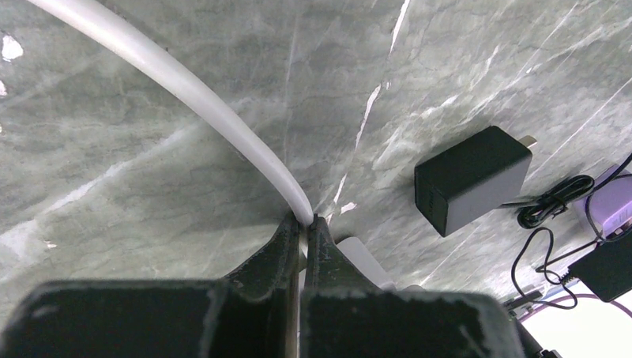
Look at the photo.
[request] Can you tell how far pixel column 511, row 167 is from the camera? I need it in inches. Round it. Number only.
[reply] 6
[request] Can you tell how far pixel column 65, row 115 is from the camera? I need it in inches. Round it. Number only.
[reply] 3
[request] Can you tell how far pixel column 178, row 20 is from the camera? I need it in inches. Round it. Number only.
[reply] 3
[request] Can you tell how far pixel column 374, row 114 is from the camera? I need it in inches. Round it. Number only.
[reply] 5
